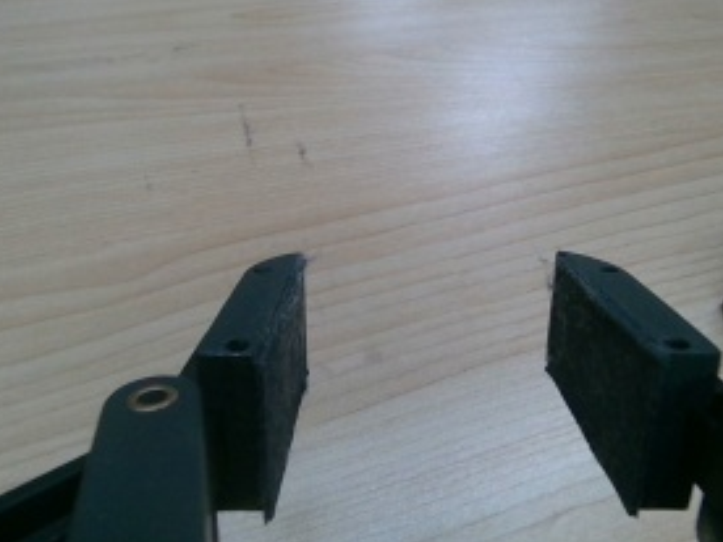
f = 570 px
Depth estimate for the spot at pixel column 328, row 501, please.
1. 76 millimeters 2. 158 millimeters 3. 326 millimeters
2
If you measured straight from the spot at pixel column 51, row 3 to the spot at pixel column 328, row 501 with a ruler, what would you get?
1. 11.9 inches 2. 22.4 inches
1
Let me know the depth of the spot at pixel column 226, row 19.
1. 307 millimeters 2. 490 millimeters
1
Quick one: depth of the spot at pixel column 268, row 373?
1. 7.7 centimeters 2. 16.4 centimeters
1
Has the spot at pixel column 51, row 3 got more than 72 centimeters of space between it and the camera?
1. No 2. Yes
1
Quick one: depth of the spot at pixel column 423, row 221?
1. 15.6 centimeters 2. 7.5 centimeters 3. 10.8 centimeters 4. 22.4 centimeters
4
